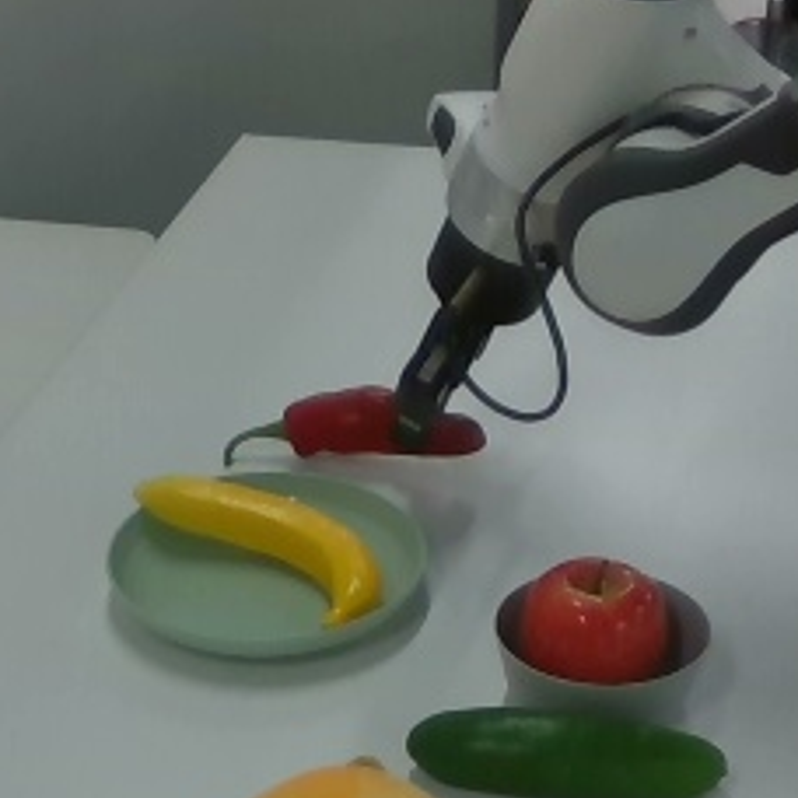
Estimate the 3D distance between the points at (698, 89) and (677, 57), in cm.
2.1
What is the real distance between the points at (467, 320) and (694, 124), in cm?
21.1
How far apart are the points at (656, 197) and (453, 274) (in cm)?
21.2
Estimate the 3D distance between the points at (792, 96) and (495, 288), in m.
0.263
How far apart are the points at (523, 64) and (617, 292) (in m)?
0.150
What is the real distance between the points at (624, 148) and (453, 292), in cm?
18.6
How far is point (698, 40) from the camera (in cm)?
112.1
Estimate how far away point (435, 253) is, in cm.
128.5
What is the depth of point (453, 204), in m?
1.246
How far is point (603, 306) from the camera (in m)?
1.118
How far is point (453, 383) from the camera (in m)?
1.339
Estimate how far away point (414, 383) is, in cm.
130.3
